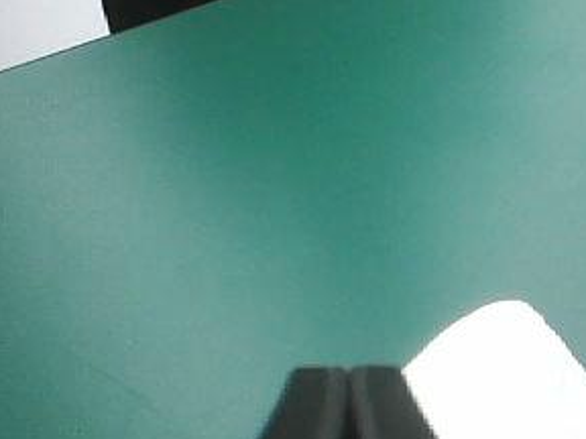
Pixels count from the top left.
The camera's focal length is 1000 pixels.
The surface at x=17, y=377 vs the surface at x=395, y=72: is the first one nearer the camera? Yes.
depth of the surface at x=312, y=41
(in m) Reply in plain English. Approximately 0.741 m.
The surface at x=224, y=238 — depth? (in m) Reply in plain English. Close to 0.636 m.
What distance separates the surface at x=11, y=437 from the camera? (in m) Reply in plain English. That's 0.565 m.
Judging from the image, how far is the surface at x=224, y=238 from the surface at x=395, y=72? (in m) Reply in plain English. Straight line: 0.184 m.
Is the surface at x=202, y=370 more distant from the camera than 0.3 m? Yes.
Can you measure the surface at x=17, y=377 to the surface at x=312, y=41? (in m) Reply in plain English. Around 0.319 m.
